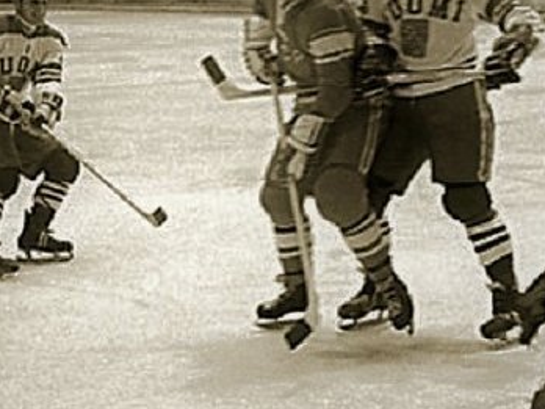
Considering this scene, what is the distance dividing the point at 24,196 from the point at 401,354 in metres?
4.46

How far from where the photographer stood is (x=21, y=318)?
6.79 m

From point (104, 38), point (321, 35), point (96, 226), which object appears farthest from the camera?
point (104, 38)

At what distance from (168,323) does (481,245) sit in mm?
1219

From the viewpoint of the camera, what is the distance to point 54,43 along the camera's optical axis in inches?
308

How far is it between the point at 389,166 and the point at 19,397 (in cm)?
161

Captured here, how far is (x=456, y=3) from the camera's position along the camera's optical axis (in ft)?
20.2

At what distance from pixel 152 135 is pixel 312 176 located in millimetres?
6063

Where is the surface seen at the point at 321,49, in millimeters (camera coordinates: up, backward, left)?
(524, -6002, -167)

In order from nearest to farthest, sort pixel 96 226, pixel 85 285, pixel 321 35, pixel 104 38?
pixel 321 35 → pixel 85 285 → pixel 96 226 → pixel 104 38

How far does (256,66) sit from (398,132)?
72 centimetres

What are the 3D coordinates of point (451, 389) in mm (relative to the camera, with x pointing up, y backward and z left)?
(-574, -5588, -556)

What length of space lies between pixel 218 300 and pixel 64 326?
2.39 ft

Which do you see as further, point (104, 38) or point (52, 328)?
point (104, 38)

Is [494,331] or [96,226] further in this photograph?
[96,226]

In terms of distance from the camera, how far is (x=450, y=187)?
20.7 feet

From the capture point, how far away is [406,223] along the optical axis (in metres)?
8.78

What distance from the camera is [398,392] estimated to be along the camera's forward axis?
556 centimetres

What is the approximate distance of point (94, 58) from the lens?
18.8 m

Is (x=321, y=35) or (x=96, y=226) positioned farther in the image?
(x=96, y=226)

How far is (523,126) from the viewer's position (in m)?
12.0

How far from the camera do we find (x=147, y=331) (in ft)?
21.5

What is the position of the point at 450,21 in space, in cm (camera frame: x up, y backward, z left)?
(63, -615, -61)
